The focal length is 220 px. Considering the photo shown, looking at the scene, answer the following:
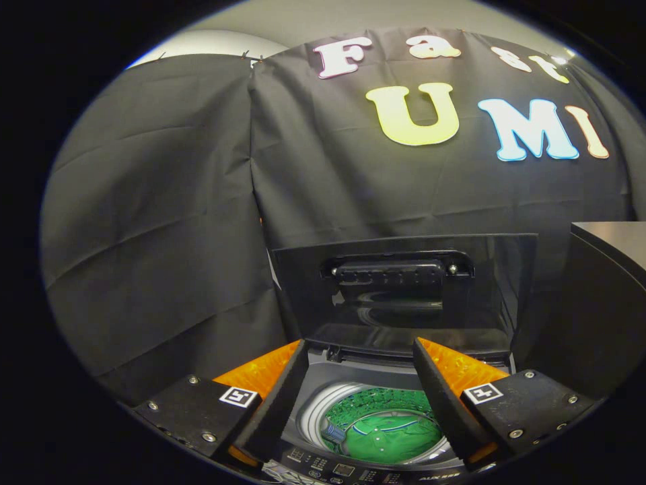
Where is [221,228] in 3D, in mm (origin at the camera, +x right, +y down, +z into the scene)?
(-340, -54, 680)

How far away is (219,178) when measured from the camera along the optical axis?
26.86 inches

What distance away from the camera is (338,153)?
0.71 m

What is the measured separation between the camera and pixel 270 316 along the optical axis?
2.409 ft

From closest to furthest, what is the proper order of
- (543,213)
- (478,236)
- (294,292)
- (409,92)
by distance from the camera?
(478,236) → (294,292) → (543,213) → (409,92)

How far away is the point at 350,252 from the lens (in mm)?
293

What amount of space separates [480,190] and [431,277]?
554mm

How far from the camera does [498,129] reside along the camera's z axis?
0.48 meters

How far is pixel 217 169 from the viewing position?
68.0cm

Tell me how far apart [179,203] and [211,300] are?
1.180 ft

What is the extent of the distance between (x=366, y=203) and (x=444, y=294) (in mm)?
523

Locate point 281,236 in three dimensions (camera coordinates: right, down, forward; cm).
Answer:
(-14.8, -2.4, 77.8)

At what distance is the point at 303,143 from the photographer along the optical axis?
72.8 centimetres

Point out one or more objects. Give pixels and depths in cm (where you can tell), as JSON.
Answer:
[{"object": "handle", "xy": [398, 269], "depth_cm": 25.9}, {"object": "green garment", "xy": [384, 428]}, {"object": "control panel", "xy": [344, 470]}, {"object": "dark top-loading washing machine", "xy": [364, 377]}]

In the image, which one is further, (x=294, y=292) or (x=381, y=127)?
(x=381, y=127)

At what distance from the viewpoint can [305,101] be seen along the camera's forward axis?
706 mm

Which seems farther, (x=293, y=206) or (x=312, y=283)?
(x=293, y=206)

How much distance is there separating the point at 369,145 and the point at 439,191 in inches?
11.76
